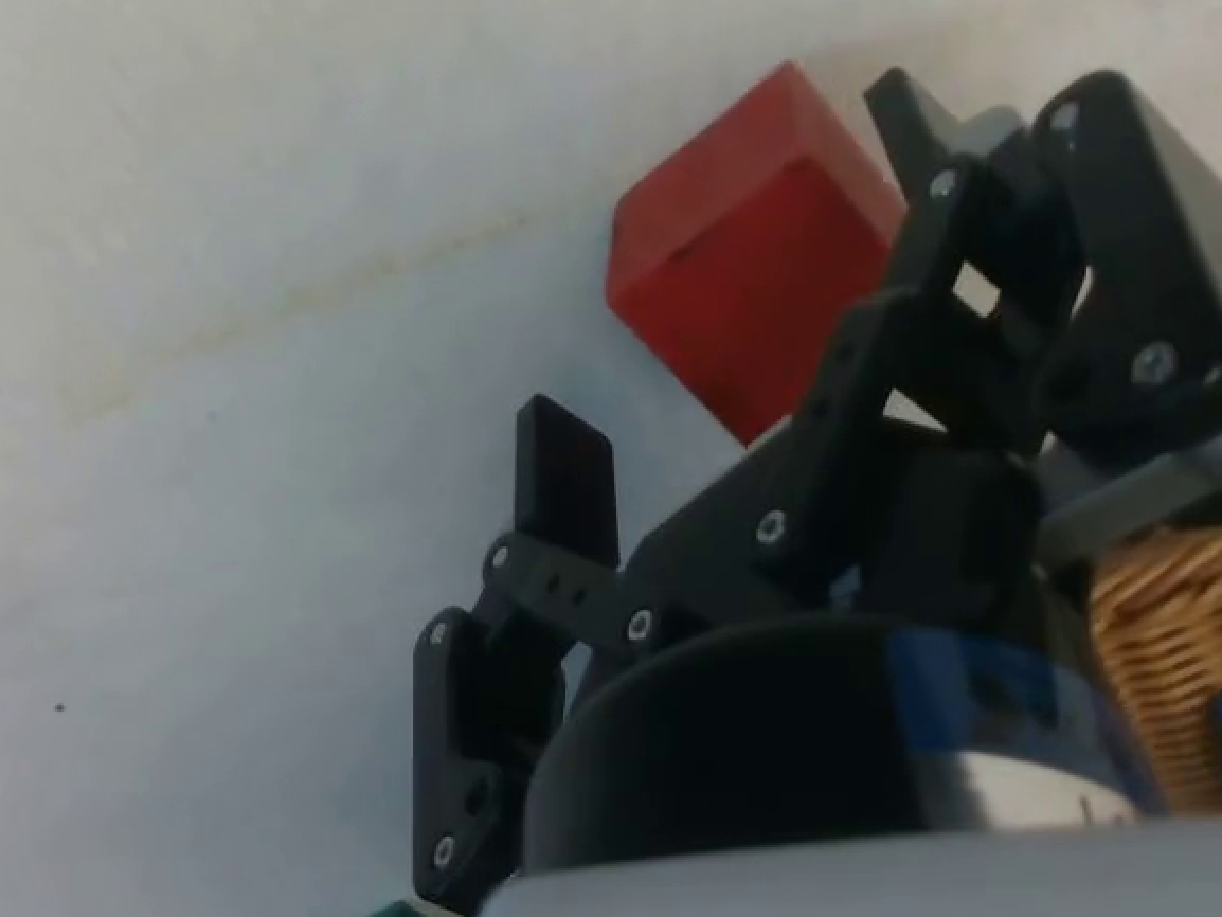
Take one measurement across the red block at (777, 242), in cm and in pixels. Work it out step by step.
Real size ≈ 6.2 cm
Edges: (650, 349), (873, 163)
Size in the image = sqrt((873 - 650)^2 + (349 - 163)^2) = 290 px
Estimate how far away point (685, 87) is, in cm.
27.6
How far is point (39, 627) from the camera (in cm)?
37.9
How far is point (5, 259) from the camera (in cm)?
31.3
